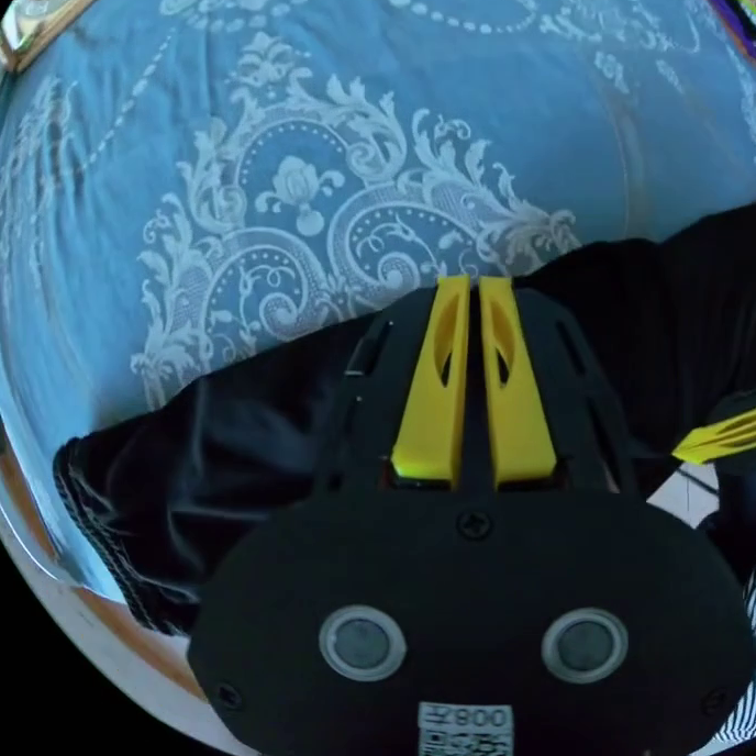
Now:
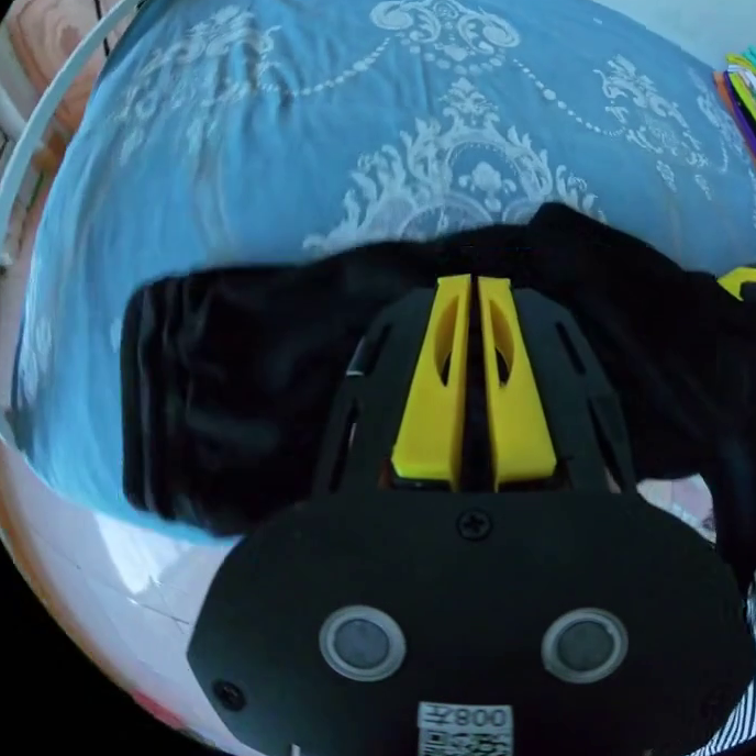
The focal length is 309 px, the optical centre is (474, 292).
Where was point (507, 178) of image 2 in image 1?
[327, 168]
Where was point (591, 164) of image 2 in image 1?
[477, 87]
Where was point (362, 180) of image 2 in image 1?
[151, 260]
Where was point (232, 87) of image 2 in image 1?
[45, 188]
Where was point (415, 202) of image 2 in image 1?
[209, 266]
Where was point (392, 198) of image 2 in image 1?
[184, 270]
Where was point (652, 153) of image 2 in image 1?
[584, 43]
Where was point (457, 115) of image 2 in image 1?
[249, 95]
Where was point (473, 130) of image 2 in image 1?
[270, 108]
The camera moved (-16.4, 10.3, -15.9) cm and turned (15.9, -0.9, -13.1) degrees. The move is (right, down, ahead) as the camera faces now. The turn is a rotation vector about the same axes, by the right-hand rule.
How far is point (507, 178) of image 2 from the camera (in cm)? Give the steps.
Same point in image 1: (327, 168)
Lens distortion: too large to triangulate
Depth ≈ 45.3 cm
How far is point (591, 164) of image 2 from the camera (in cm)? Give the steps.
Same point in image 1: (477, 87)
Lens distortion: too large to triangulate
Depth ≈ 51.7 cm
